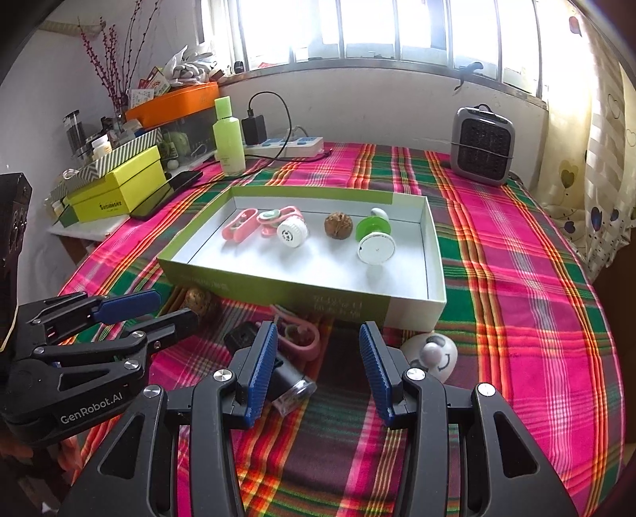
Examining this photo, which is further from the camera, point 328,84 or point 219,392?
point 328,84

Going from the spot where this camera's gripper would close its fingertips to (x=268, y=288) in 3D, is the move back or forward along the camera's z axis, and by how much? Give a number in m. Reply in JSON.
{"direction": "forward", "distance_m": 0.043}

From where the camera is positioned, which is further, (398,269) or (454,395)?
(398,269)

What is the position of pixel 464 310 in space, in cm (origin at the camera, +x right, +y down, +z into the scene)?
(12.1, 3.5, 17.2)

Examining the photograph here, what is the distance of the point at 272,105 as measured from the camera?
577mm

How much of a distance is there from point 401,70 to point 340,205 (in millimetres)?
474

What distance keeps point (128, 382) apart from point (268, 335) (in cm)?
6.8

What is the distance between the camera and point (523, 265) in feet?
0.66

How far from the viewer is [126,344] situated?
0.09m

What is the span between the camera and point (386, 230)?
0.706 ft

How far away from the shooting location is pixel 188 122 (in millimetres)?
503

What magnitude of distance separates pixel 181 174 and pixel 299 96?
0.37 meters

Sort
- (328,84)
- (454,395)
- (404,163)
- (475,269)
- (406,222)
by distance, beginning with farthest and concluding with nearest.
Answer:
(328,84) > (404,163) > (406,222) > (475,269) > (454,395)

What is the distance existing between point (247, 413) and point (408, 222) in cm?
25.1

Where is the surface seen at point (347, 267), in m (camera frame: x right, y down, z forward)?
(0.028, 0.000, 0.219)

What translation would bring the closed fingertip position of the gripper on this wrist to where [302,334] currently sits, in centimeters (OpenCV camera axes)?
(-1.0, 0.8, 2.8)

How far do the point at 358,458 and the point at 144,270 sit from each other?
28.8 centimetres

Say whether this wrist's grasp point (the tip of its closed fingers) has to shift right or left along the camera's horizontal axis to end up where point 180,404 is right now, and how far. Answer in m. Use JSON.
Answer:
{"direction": "left", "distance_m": 0.047}

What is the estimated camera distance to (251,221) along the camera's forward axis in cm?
26.5

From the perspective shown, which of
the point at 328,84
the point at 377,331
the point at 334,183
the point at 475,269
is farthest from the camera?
the point at 328,84

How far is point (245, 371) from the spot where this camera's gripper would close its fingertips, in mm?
55

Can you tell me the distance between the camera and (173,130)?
49.0 centimetres

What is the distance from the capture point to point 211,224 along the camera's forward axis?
0.27 metres

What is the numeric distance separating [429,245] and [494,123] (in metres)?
0.30

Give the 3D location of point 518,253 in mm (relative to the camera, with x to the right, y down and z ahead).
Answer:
(236, -16, 214)

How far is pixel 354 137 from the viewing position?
586mm
